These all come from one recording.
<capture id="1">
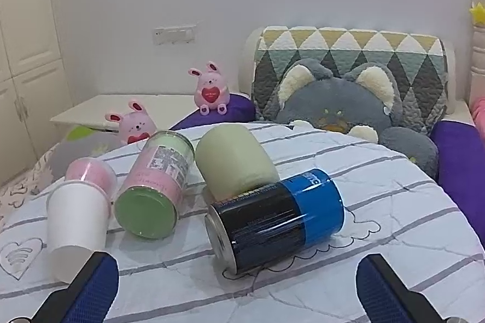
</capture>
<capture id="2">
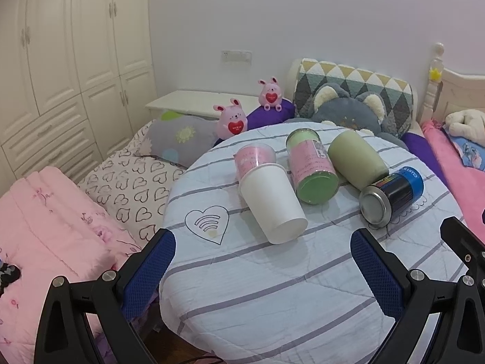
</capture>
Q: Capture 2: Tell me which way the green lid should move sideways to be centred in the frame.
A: left
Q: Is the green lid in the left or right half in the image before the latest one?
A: left
